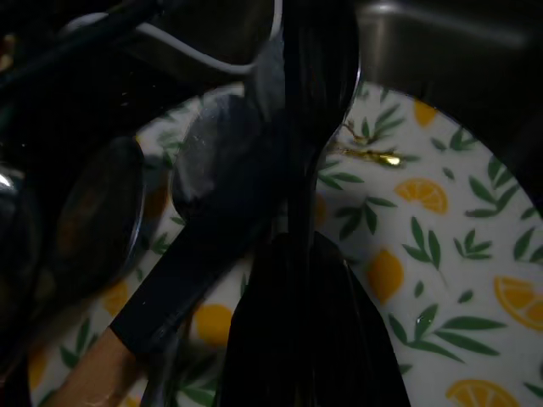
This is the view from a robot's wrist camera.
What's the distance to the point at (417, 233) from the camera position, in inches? 5.3 in.
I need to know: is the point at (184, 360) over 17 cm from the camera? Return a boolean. False
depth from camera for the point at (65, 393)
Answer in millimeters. 104 mm.
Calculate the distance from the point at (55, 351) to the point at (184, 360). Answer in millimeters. 51 mm.
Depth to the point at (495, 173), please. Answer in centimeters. 13.9 cm.
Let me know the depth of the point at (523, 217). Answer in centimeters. 12.8 cm.
